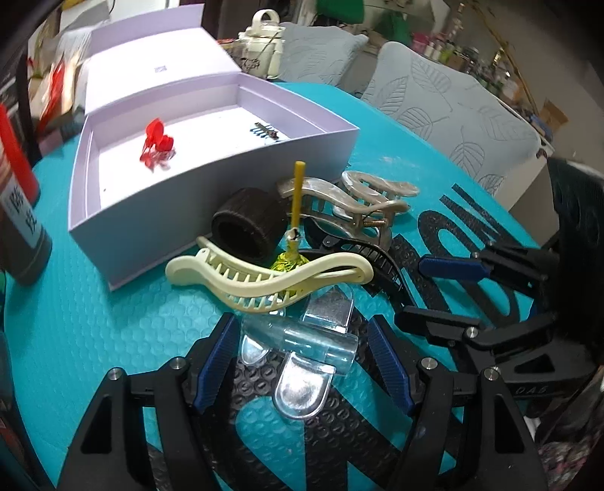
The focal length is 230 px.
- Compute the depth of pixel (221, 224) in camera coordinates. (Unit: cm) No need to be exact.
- The camera is 12 centimeters from pixel (221, 224).
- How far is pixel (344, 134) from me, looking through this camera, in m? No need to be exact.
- Its depth is about 0.17 meters.
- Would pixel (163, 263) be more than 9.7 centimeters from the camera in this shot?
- Yes.
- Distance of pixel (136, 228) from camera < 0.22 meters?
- Yes.
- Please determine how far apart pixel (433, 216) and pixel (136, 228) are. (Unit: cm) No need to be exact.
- Just about 26 centimeters.
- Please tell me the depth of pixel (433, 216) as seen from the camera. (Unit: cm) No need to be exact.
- Maybe 22 centimeters.
